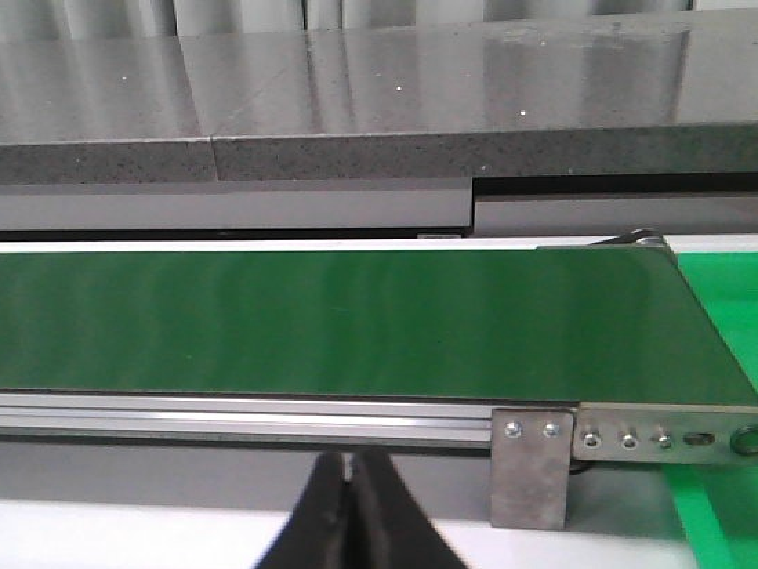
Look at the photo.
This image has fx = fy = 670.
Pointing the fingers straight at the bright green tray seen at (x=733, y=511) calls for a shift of 0.176 m to the right and 0.123 m down.
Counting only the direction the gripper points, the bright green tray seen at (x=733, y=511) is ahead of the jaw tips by 0.162 m.
